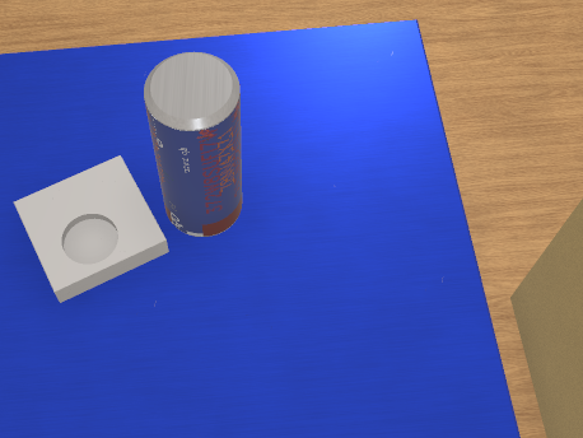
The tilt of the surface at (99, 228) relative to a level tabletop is 1°.
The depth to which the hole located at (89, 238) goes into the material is 7 mm.
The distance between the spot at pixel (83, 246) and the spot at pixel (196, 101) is 149 mm.
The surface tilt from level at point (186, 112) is 1°.
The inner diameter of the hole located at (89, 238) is 37 mm.
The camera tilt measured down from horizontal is 62°.
